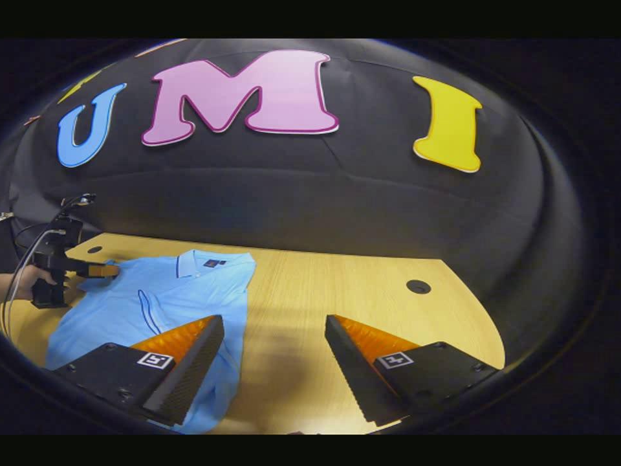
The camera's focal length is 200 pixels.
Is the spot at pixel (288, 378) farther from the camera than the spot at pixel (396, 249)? no
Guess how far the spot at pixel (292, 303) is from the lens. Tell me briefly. Approximately 29.8 centimeters.
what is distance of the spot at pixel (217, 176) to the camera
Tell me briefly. It's 35.5 centimeters away.
